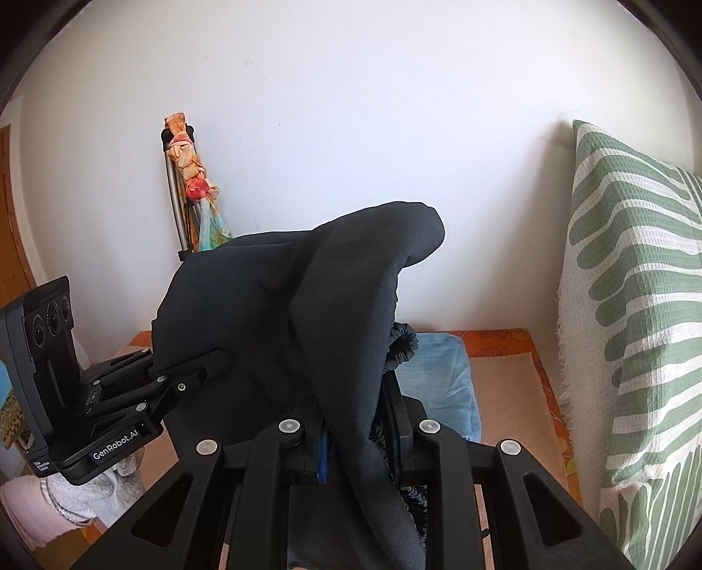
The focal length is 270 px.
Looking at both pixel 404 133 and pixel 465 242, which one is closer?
pixel 404 133

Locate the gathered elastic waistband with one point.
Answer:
[402,346]

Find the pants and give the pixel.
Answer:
(272, 316)

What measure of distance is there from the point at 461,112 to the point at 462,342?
39.6 centimetres

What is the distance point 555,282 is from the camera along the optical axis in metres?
0.43

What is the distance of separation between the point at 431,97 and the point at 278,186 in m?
0.30

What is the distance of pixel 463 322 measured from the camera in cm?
51.9

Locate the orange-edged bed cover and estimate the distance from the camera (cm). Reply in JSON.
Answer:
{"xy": [518, 394], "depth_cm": 36.7}

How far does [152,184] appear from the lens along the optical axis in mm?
464

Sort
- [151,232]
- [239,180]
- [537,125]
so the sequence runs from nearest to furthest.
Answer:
1. [537,125]
2. [239,180]
3. [151,232]

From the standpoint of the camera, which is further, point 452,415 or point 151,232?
point 151,232

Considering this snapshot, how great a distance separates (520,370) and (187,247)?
65.6cm

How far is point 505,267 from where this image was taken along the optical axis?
1.439 ft

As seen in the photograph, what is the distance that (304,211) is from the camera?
454 millimetres

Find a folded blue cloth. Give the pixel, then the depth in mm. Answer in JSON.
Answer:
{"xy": [443, 381], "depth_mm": 372}

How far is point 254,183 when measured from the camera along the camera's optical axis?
43.8 centimetres

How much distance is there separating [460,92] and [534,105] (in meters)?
0.13

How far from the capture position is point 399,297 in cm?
51.5

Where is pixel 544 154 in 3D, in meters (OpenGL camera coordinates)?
(0.319, 0.246, -0.312)

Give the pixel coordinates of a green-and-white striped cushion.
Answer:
[635, 329]

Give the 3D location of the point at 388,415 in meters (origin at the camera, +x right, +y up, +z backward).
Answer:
(0.012, -0.039, -0.086)

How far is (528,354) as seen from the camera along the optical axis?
0.43m
